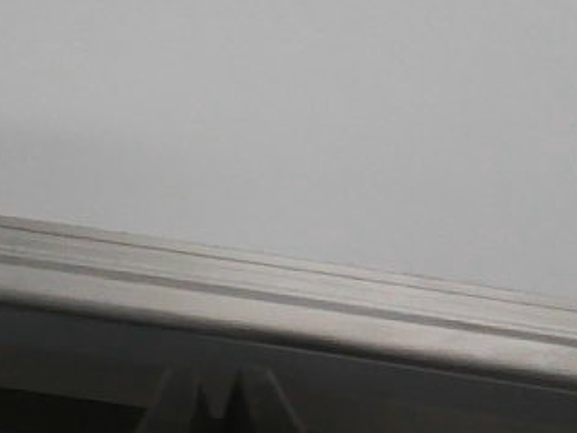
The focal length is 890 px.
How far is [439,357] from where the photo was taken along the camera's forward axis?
0.218 m

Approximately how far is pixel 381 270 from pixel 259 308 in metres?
0.031

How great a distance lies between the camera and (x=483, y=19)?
0.736 ft

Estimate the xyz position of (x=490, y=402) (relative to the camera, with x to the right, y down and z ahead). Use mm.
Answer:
(48, 45, 223)

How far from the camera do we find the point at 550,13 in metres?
0.226

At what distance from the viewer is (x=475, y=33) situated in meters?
0.224

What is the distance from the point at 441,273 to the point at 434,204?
0.055 ft

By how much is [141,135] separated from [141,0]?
0.034m

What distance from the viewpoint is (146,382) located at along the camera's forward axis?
222 millimetres

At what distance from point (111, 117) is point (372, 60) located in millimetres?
66

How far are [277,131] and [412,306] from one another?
5.3cm

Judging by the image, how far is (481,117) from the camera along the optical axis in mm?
223

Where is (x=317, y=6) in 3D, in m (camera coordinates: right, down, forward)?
(0.007, -0.052, 0.221)

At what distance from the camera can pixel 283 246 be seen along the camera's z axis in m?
0.218

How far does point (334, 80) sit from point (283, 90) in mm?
13

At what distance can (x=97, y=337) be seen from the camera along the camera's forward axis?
21.2 cm

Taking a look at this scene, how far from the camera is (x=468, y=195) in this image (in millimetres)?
222

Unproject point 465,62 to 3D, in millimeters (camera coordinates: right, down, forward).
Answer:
(43, -38, 223)
